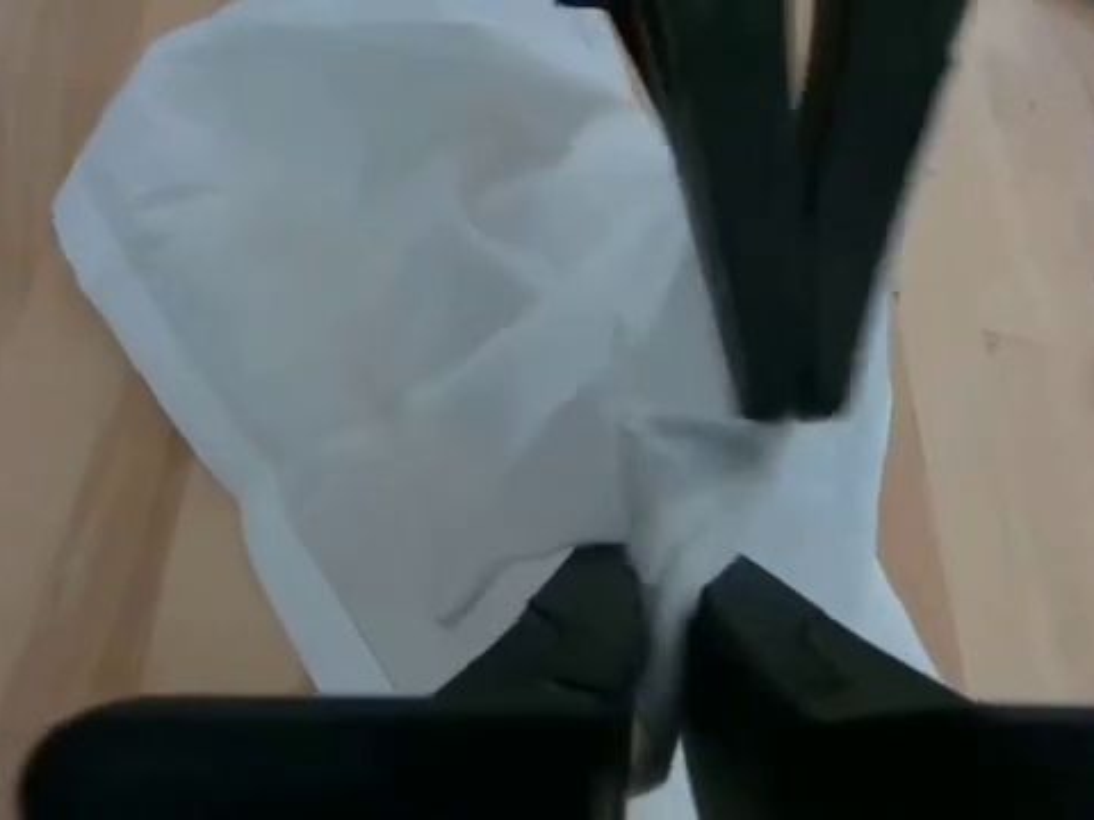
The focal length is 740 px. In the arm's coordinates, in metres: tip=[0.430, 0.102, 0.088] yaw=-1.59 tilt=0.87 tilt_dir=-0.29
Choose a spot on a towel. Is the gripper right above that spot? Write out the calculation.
Towel: at (395, 299)
Going straight down, the gripper lands at: (656, 538)
Gap right in the picture: about -0.042 m
Gap up in the picture: about 0.090 m
Picture right, in the arm's axes = (cos(yaw), sin(yaw)) = (cos(-1.59), sin(-1.59)) = (-0.019, -1.000)
Picture up, in the arm's axes = (-sin(yaw), cos(yaw)) = (1.000, -0.019)
Move = gap right * picture right + gap up * picture up = -0.042 * (-0.019, -1.000) + 0.090 * (1.000, -0.019) = (0.091, 0.040) m
Goal = tip + move = (0.430, 0.102) + (0.091, 0.040) = (0.521, 0.142) m
Distance to move = sqrt(0.091^2 + 0.040^2) = 0.099 m
Lined up (within 0.02 m)? 0.099 >= 0.02, so no
